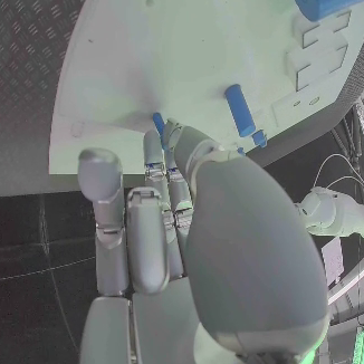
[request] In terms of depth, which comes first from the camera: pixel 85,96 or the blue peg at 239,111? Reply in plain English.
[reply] Of pixel 85,96 and the blue peg at 239,111, the shallower in depth is pixel 85,96.
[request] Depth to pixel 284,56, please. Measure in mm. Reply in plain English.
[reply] The depth of pixel 284,56 is 108 millimetres.
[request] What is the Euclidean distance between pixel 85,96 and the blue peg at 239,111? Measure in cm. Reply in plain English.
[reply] The 3D distance between pixel 85,96 and the blue peg at 239,111 comes to 12.6 centimetres.
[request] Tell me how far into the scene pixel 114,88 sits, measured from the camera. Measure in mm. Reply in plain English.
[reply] Relative to the camera, pixel 114,88 sits at a depth of 104 millimetres.
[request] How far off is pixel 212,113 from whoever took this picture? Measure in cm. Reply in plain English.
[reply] From where the picture was taken, pixel 212,113 is about 17.6 centimetres away.
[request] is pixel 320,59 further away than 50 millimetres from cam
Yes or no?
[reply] yes
